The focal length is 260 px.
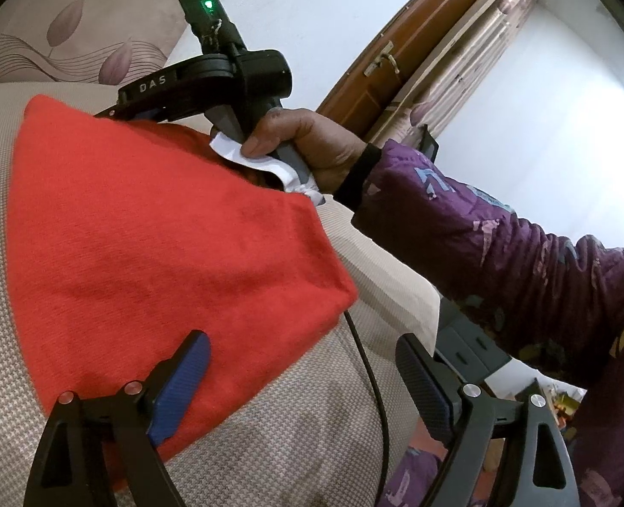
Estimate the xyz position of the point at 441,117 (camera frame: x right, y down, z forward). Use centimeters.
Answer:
(70.7, -74.1, 116.6)

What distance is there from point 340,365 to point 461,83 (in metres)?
1.479

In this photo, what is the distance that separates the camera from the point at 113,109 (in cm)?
14.0

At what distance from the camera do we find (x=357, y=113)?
3.145 ft

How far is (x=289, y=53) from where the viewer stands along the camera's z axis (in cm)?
52.1

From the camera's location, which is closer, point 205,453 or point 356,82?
point 205,453

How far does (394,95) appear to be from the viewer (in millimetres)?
1010

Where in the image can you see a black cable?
(378, 400)

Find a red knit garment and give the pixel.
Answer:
[151, 229]

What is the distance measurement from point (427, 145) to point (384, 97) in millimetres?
384

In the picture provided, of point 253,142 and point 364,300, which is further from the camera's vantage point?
point 364,300

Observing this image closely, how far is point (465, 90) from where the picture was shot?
109.5 cm

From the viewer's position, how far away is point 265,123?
0.174m

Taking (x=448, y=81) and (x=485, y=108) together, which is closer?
(x=448, y=81)

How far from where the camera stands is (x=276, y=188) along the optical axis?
0.686 feet

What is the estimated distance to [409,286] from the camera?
39.3 centimetres

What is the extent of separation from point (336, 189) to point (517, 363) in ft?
6.585

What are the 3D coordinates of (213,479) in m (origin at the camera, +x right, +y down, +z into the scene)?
(-0.041, 0.096, 0.074)

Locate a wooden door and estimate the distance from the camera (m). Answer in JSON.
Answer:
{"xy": [408, 58], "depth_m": 0.827}

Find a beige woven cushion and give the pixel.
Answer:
[301,443]

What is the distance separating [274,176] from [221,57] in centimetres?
10.5
